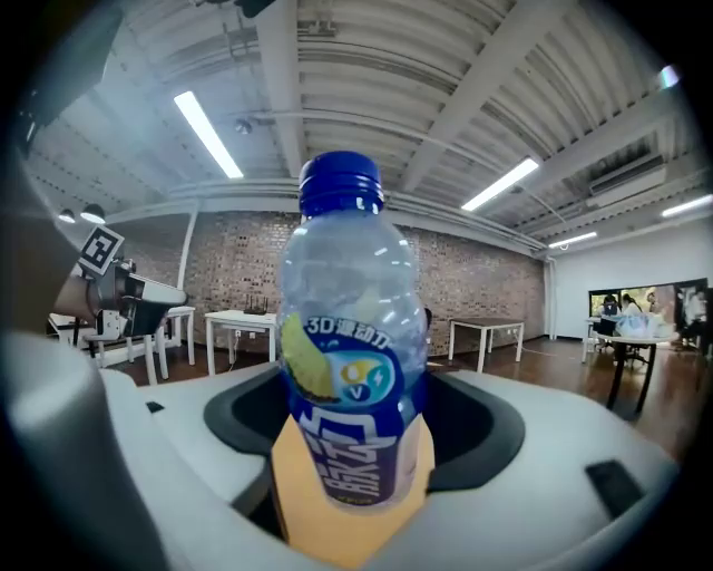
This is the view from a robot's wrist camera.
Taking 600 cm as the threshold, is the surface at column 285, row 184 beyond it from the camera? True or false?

false

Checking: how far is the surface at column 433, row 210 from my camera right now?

~2.646 m

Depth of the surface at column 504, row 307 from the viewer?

~3.259 m

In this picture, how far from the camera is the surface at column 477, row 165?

~1.895 m

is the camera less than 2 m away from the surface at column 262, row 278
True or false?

false

